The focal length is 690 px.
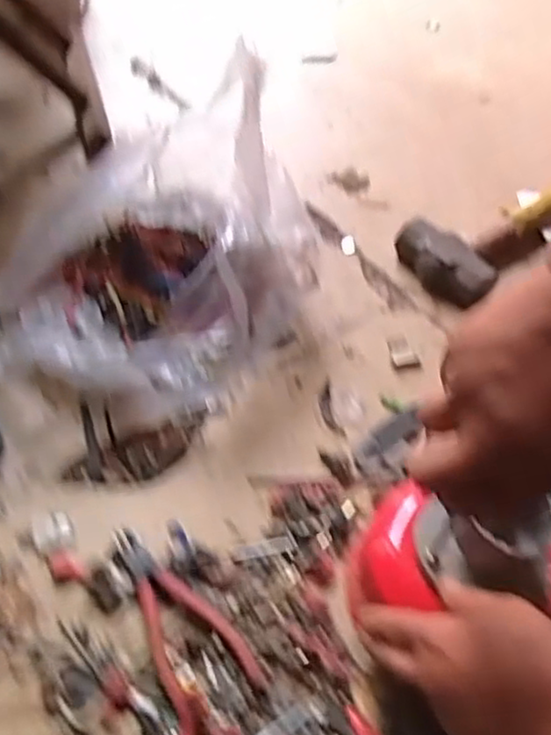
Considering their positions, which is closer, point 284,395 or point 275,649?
point 275,649

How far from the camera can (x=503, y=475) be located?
0.296 metres

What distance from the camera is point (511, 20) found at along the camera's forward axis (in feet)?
3.943

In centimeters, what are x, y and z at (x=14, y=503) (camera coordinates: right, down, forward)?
(-20.3, 10.6, 52.4)

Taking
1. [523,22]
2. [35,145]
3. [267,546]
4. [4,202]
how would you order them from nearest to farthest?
[267,546], [4,202], [35,145], [523,22]

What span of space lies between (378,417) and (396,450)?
40 millimetres

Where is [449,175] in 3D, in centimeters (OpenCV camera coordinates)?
(24.2, -26.6, 97.3)

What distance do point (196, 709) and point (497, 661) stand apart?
20.6 centimetres

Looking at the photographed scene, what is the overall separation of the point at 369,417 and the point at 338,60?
2.163 feet

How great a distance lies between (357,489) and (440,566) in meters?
0.138

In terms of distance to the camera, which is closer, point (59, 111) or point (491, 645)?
point (491, 645)

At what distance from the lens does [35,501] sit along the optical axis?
525 millimetres

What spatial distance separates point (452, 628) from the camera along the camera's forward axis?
0.386 meters

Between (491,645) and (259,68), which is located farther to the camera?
(259,68)

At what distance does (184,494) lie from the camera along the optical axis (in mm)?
548

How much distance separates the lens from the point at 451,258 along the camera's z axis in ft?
2.346

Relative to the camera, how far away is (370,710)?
0.458m

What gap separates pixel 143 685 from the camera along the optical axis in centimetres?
45.3

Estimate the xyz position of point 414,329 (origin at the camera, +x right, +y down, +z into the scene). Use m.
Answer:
(0.141, -0.039, 0.706)

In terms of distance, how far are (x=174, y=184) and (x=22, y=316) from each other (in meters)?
0.211

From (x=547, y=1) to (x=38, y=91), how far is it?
927mm

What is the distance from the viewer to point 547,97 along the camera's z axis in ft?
3.434

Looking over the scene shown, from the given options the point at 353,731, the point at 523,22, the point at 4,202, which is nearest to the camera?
the point at 353,731
